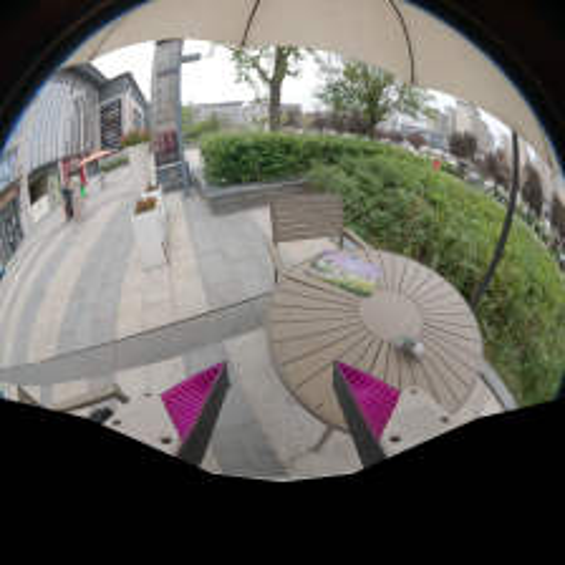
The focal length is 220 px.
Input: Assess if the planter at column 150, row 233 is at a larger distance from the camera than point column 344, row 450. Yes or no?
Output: yes
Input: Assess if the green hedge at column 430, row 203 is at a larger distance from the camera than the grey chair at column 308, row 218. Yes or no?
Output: yes
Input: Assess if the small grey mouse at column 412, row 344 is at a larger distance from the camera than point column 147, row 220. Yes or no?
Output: no
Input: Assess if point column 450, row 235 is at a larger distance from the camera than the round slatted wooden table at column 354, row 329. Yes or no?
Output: yes
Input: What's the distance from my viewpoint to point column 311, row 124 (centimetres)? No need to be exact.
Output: About 503 centimetres from the camera.
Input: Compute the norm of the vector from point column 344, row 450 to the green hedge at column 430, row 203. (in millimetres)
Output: Close to 2589 millimetres.
